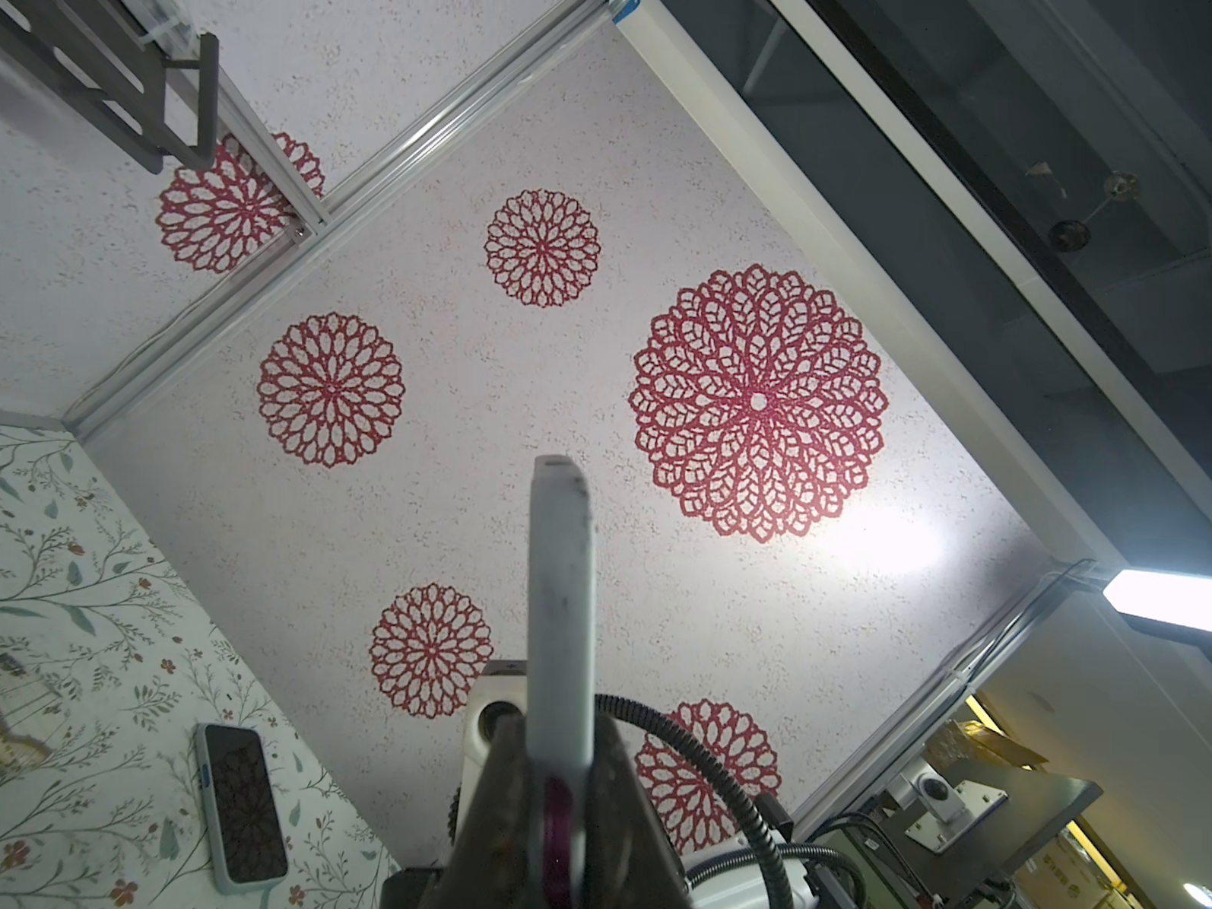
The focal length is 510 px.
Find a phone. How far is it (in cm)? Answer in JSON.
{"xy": [246, 841], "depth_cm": 45.8}
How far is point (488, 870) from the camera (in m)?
0.060
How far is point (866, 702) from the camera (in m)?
0.736
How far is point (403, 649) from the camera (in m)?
0.707
